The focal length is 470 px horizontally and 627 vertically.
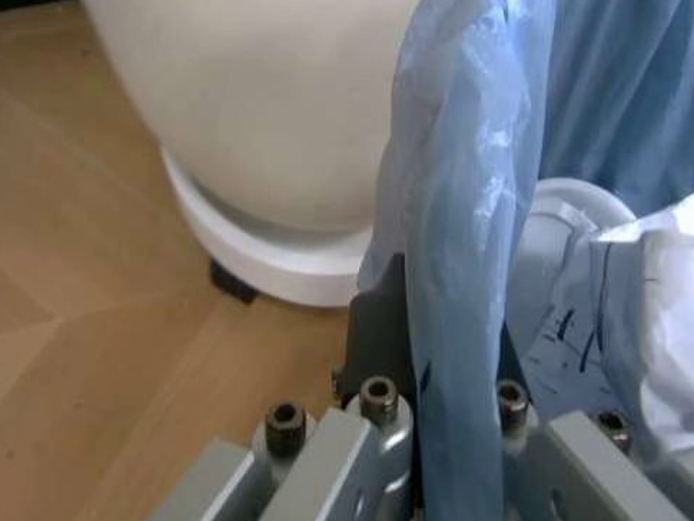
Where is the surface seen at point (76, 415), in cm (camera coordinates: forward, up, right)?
(50.9, -12.4, -28.6)

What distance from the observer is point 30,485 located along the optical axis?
482mm

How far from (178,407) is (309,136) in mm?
313

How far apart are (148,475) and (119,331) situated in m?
0.136

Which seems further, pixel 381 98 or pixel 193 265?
pixel 193 265

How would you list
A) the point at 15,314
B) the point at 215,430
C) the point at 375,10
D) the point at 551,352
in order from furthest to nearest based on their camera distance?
1. the point at 15,314
2. the point at 215,430
3. the point at 375,10
4. the point at 551,352

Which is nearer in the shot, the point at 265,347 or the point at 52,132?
the point at 265,347

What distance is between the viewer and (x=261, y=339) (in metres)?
0.533

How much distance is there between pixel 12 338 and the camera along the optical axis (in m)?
0.551

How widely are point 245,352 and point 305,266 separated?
137mm

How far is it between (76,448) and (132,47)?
35.2cm

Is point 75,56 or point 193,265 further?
point 75,56

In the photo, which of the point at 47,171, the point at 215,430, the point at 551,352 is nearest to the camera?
the point at 551,352

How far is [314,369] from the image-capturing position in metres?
0.514

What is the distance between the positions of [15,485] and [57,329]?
13.0 centimetres

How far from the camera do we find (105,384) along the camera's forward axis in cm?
52.2

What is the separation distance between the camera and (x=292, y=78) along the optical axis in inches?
10.73

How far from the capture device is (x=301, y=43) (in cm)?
25.7

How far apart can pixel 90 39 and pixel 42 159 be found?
0.585ft

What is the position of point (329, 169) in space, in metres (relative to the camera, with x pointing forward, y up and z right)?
(0.321, 0.046, -0.011)

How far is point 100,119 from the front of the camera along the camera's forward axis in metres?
0.683

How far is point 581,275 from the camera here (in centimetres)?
16.1

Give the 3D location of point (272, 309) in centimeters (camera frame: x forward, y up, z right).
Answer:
(54.7, -4.3, -8.5)
